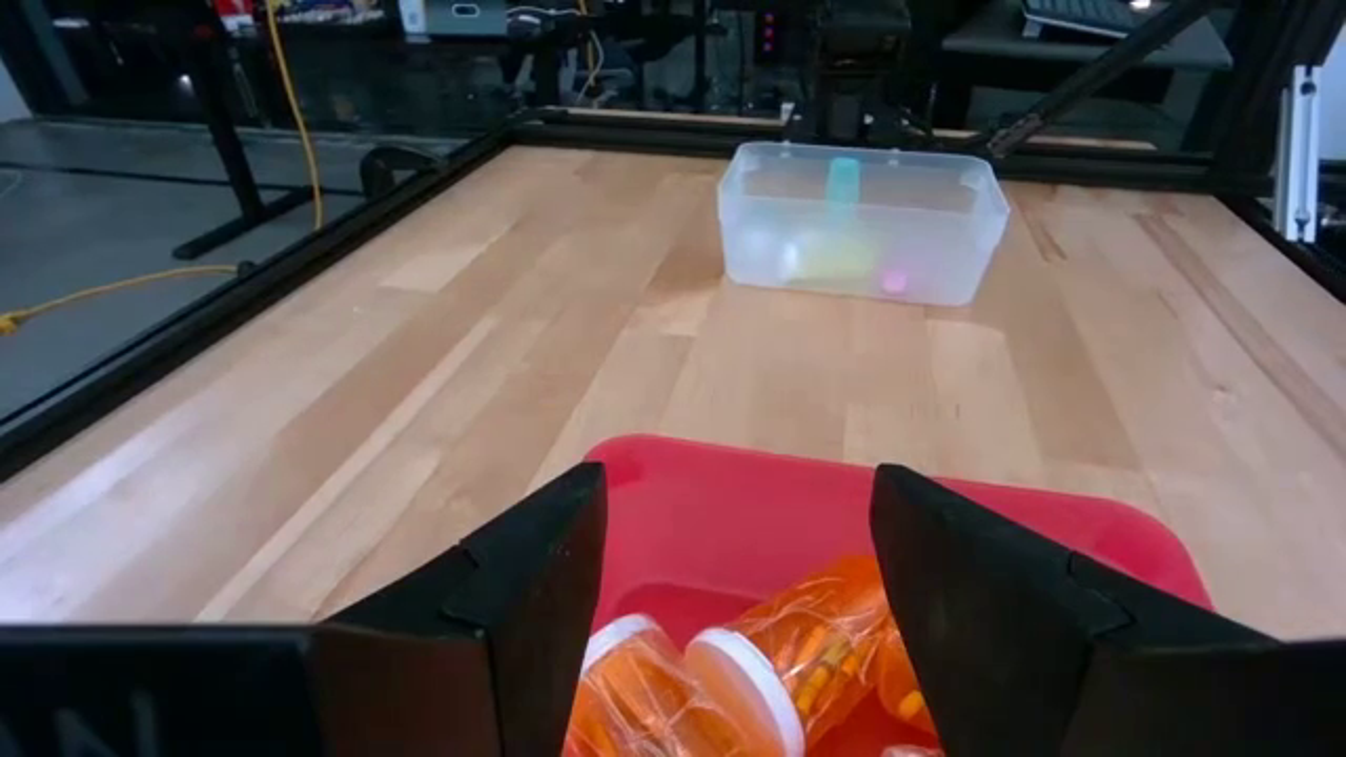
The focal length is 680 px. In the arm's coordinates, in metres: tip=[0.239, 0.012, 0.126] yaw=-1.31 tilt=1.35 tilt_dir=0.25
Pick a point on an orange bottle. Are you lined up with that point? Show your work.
Orange bottle: pixel (642, 713)
Where the gripper would land if lowered straight down: below the image
Offset right in the image ≈ -0.017 m
Offset up in the image ≈ 0.023 m
Image right, in the arm's axes = (cos(yaw), sin(yaw)) = (cos(-1.31), sin(-1.31)) = (0.258, -0.966)
Image up, in the arm's axes = (-sin(yaw), cos(yaw)) = (0.966, 0.258)
Move = offset right × image right + offset up × image up = -0.017 × (0.258, -0.966) + 0.023 × (0.966, 0.258) = (0.018, 0.022) m
Target = tip + move = (0.239, 0.012) + (0.018, 0.022) = (0.257, 0.034) m
Length of the move = √(0.018² + 0.022²) = 0.028 m
Lined up (within 0.02 m)? 0.028 ≥ 0.02, so no
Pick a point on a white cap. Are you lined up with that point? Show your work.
White cap: pixel (730, 665)
Where the gripper would land if lowered straight down: below the image
Offset right in the image ≈ 0.007 m
Offset up in the image ≈ 0.033 m
Image right, in the arm's axes = (cos(yaw), sin(yaw)) = (cos(-1.31), sin(-1.31)) = (0.258, -0.966)
Image up, in the arm's axes = (-sin(yaw), cos(yaw)) = (0.966, 0.258)
Move = offset right × image right + offset up × image up = 0.007 × (0.258, -0.966) + 0.033 × (0.966, 0.258) = (0.034, 0.002) m
Target = tip + move = (0.239, 0.012) + (0.034, 0.002) = (0.273, 0.014) m
Length of the move = √(0.034² + 0.002²) = 0.034 m
Lined up (within 0.02 m)? 0.034 ≥ 0.02, so no
